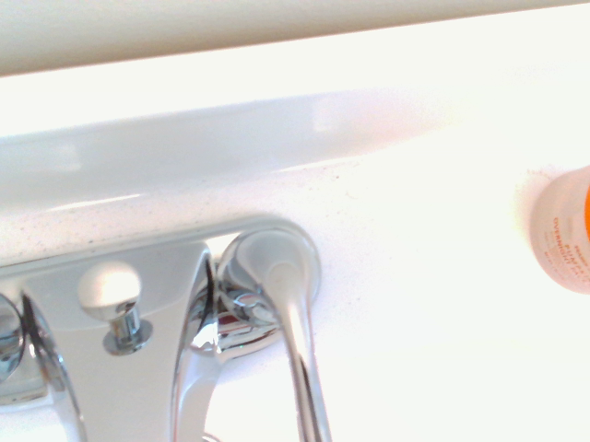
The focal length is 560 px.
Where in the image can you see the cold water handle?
(277, 275)

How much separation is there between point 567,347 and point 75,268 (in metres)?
0.22

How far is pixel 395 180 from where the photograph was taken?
254mm

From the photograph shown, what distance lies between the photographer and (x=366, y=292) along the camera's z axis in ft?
0.82

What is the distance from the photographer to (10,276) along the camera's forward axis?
0.723 ft

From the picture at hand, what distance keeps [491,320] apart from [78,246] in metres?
0.18

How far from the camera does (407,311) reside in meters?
0.25

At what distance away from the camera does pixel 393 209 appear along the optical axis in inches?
9.98

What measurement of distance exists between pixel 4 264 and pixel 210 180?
88 millimetres

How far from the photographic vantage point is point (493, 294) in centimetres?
26.0

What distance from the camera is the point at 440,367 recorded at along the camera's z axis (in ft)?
0.84

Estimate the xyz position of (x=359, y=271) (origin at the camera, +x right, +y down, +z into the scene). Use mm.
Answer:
(29, 25, 250)

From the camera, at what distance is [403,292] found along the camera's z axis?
0.831ft

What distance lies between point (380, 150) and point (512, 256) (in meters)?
0.08

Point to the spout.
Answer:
[188,368]

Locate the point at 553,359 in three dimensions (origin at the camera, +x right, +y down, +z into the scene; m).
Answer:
(0.120, 0.067, 0.264)
